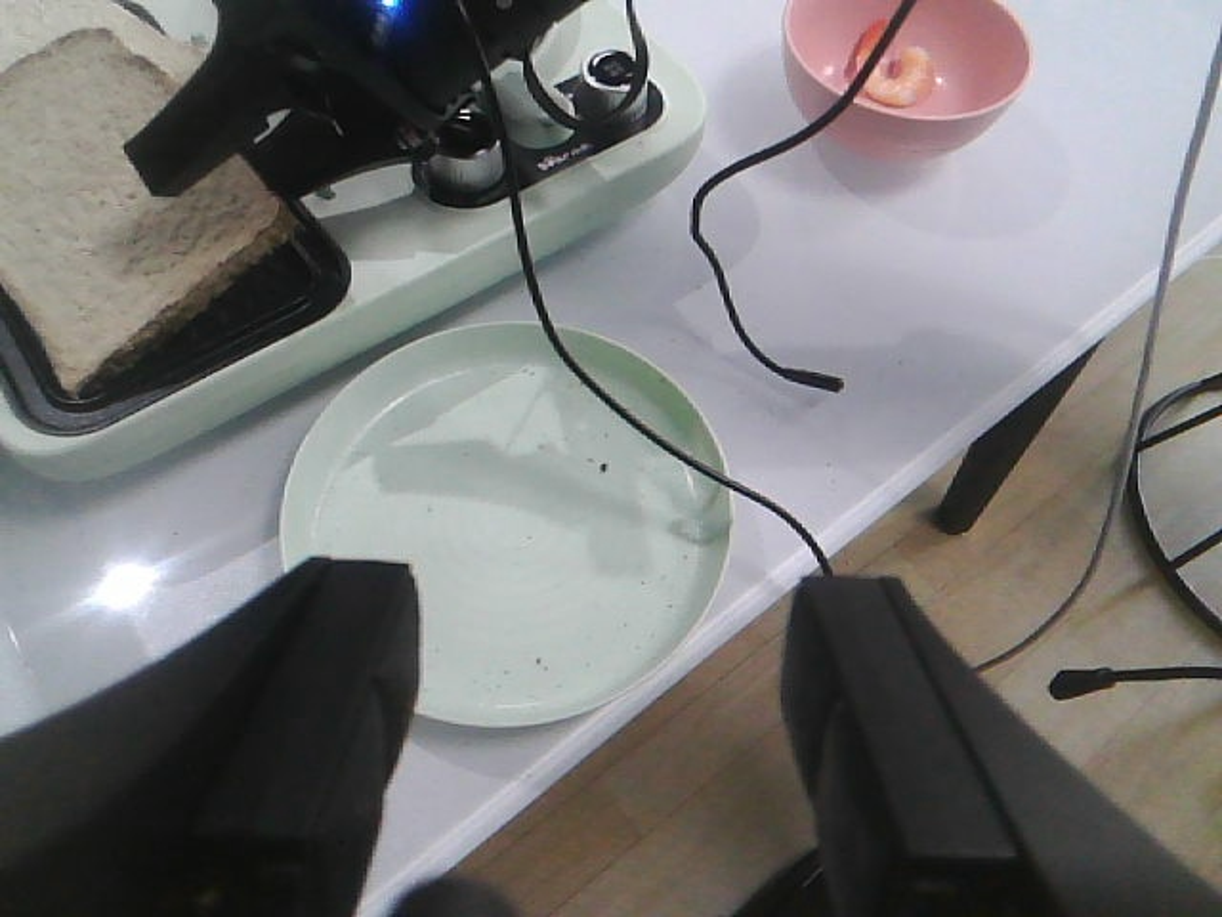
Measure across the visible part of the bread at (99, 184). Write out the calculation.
Physical size ≈ 12.7 cm
Opposite edges: (18, 60), (188, 318)
Size in pixels = √((188 - 18)² + (318 - 60)²) = 309 px
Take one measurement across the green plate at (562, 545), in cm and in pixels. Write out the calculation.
Physical size ≈ 17.8 cm
Opposite edges: (337, 396), (649, 671)
Size in pixels = √((649 - 337)² + (671 - 396)²) = 416 px
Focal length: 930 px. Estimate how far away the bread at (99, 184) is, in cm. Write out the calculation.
Depth = focal length × physical size / size in pixels = 930 × 12.7 / 309 = 38.2 cm
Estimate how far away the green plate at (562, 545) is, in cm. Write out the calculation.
Depth = focal length × physical size / size in pixels = 930 × 17.8 / 416 = 39.8 cm
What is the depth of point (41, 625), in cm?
37.3
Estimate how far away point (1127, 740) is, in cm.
113.4
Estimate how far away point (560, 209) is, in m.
0.431
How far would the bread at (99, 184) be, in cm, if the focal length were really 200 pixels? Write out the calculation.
Depth = focal length × physical size / size in pixels = 200 × 12.7 / 309 = 8.2 cm
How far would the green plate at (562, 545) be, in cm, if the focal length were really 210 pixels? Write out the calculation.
Depth = focal length × physical size / size in pixels = 210 × 17.8 / 416 = 9.0 cm
